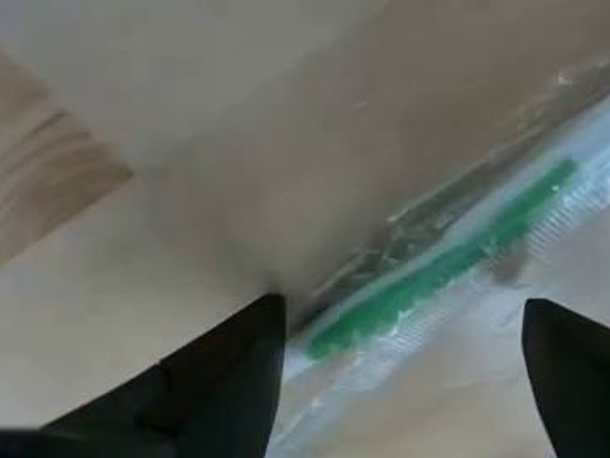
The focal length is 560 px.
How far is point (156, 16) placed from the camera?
0.074 m

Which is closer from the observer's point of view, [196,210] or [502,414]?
[196,210]

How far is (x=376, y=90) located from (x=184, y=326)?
0.061m

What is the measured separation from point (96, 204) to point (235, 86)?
3.1cm

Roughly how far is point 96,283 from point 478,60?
76 millimetres

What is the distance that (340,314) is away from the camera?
0.110 meters

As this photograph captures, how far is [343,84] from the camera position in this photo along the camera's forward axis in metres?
0.080

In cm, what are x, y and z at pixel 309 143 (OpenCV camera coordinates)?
(0.1, -1.3, 8.6)

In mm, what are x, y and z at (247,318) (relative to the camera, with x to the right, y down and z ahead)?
(-9, 15, 94)

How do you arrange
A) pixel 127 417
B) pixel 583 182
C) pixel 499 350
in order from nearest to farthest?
pixel 127 417, pixel 583 182, pixel 499 350

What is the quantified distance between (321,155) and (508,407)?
0.087 m

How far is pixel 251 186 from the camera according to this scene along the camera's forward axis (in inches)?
3.59

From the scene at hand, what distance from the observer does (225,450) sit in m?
0.074

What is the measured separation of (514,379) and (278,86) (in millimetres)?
91

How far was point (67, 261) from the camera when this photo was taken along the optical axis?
101 mm

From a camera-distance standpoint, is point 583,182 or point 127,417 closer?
point 127,417

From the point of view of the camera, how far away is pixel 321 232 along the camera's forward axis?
0.098 m

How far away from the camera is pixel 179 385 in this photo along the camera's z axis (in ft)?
0.230

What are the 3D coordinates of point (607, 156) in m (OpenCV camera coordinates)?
(0.051, -0.012, 0.089)

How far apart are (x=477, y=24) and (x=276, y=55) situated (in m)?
0.028

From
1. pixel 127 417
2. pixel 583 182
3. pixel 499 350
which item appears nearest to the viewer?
pixel 127 417

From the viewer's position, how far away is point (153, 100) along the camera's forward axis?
0.082m

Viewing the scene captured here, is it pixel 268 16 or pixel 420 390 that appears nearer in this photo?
pixel 268 16
